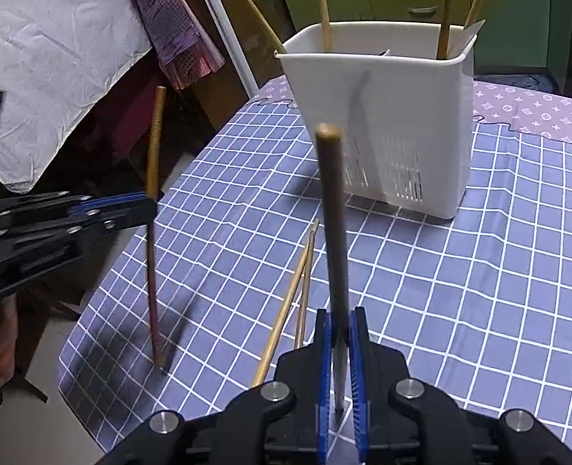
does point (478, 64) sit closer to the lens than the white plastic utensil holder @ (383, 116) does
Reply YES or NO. NO
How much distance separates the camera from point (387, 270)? Looks like 28.4 cm.
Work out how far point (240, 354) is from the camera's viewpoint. It's roughly 28.6 cm from the lens.
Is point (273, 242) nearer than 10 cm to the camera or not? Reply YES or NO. NO
